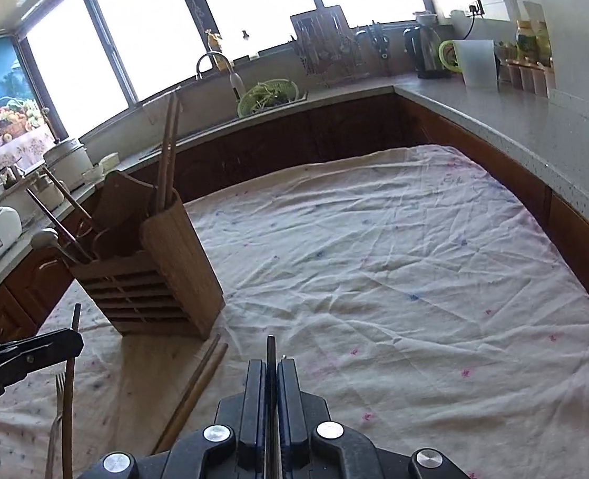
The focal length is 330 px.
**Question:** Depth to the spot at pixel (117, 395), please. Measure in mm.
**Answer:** I'd say 275 mm.

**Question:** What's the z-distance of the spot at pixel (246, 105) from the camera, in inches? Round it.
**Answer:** 58 in, roughly.

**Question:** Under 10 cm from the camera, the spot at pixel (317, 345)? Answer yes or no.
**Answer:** no

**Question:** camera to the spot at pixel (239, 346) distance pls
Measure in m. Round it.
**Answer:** The camera is 0.30 m from the spot at pixel (239, 346).

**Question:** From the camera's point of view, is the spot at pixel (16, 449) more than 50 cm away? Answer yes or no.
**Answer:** no

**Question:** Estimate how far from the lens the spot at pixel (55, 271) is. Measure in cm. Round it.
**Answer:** It's about 105 cm away.

